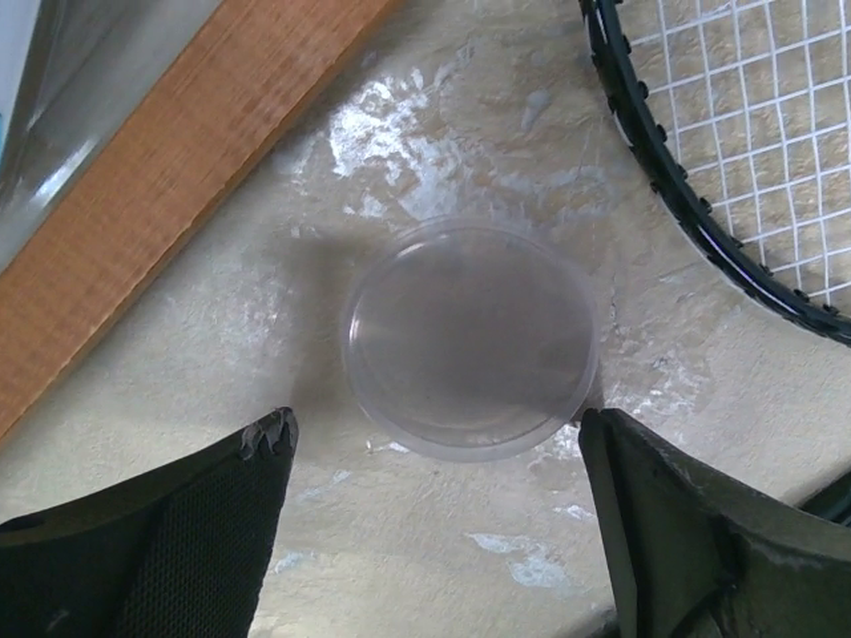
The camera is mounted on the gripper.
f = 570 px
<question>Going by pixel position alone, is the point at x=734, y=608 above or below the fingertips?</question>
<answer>below</answer>
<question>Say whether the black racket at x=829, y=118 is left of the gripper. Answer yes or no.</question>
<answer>no</answer>
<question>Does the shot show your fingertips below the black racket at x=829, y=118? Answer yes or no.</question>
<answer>yes</answer>
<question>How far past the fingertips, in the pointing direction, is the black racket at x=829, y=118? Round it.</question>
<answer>approx. 4 centimetres</answer>
